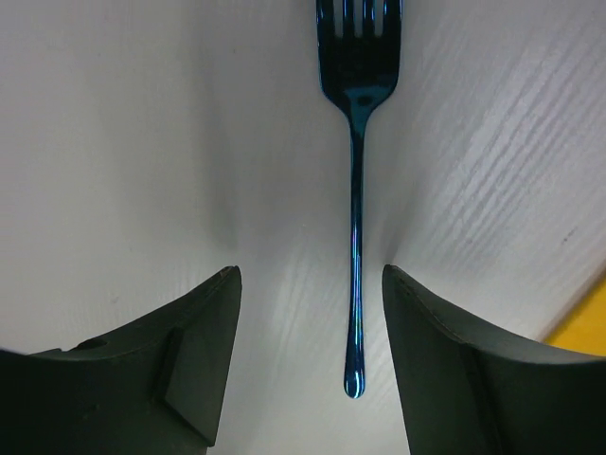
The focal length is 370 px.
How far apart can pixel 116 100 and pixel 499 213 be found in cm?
14.4

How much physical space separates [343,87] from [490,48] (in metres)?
0.04

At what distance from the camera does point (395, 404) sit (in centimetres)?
20.7

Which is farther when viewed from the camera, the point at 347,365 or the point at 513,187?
the point at 347,365

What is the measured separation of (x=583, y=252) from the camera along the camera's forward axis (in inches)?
5.30

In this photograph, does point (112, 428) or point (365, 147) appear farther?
point (365, 147)

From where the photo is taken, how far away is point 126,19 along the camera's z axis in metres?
0.12

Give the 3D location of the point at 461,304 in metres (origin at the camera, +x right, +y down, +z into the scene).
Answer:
(0.066, 0.033, 0.158)

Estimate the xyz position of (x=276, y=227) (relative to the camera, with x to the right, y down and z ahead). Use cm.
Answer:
(-1.3, 0.0, 15.2)

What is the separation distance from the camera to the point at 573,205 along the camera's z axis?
4.94 inches

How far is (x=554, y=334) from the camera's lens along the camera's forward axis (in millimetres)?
158

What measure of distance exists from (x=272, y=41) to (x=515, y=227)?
10.6cm

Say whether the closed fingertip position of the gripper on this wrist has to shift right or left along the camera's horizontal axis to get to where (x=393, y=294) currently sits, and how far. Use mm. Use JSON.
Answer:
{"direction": "right", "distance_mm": 29}

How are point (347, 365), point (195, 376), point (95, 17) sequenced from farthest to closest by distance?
point (347, 365)
point (95, 17)
point (195, 376)

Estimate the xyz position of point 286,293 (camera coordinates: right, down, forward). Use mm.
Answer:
(-10, 30, 172)

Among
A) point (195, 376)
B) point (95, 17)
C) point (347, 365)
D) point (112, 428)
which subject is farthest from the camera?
point (347, 365)

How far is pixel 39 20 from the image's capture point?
12.1 centimetres

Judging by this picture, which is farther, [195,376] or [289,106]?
[289,106]

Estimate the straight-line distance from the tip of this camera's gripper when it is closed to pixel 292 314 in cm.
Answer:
3.9

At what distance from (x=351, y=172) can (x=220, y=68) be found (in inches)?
2.20

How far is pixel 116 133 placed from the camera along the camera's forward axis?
0.14m

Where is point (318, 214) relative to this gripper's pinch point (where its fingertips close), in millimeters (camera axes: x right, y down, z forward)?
(3, -24, -4)

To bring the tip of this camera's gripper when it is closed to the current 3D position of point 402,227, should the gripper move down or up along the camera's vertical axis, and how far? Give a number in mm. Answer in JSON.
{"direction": "up", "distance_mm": 20}

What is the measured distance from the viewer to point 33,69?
0.430ft

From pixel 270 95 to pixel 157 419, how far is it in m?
0.10

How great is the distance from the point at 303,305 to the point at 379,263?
44 mm

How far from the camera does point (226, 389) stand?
227 millimetres
